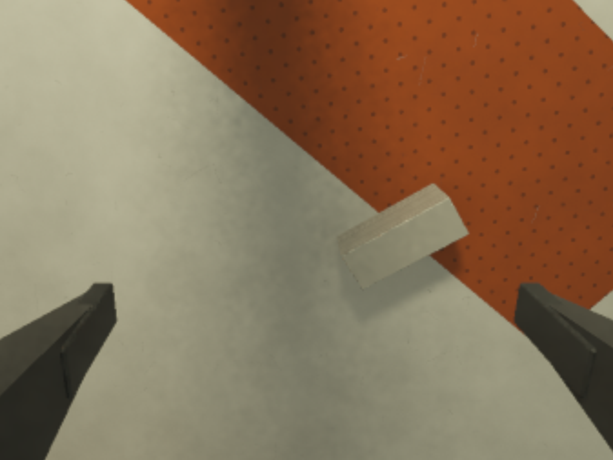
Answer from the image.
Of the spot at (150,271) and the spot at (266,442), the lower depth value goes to the spot at (150,271).
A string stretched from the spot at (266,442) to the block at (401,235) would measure 269 mm.
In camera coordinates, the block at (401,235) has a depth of 361 mm.
